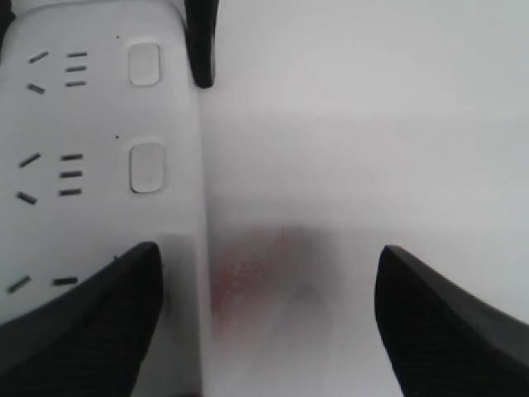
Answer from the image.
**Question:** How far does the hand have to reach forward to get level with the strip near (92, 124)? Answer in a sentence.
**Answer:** The remaining forward travel before the fingers are even with the strip near (92, 124) is 0.044 m.

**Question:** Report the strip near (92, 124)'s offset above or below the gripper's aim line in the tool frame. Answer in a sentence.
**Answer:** The gripper's vertical error to the strip near (92, 124), expressed in its own frame, is 0.042 m up.

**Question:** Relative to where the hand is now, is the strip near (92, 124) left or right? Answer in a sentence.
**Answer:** Relative to the end effector, the strip near (92, 124) falls on the left.

